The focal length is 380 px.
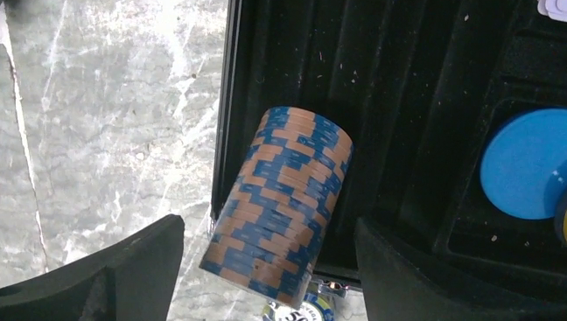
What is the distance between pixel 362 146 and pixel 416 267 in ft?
0.284

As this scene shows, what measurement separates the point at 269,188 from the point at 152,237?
4.1cm

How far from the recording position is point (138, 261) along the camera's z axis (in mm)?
102

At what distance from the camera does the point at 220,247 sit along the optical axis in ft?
0.414

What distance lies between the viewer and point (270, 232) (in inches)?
4.91

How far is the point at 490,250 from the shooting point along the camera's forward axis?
173mm

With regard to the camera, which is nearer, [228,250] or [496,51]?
[228,250]

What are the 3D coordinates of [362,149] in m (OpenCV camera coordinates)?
(0.035, -0.005, 0.170)

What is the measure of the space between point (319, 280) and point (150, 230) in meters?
0.081

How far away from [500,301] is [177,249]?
0.354 feet

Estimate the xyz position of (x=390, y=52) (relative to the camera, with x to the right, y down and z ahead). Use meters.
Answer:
(0.043, -0.044, 0.156)

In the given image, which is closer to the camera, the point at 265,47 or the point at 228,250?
the point at 228,250

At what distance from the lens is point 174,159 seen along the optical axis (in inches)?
7.85

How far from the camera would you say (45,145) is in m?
0.209

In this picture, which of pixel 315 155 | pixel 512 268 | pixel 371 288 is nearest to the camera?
pixel 371 288

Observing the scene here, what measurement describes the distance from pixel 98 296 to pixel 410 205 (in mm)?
138

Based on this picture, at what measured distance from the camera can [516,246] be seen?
17.6cm

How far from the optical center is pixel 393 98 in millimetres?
162

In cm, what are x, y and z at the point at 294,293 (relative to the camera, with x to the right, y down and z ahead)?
(0.4, 4.4, 12.5)

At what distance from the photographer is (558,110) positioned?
0.151 m

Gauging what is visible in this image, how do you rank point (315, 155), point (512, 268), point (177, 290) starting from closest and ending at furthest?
point (315, 155), point (512, 268), point (177, 290)

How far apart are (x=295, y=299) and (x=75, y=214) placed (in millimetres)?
159
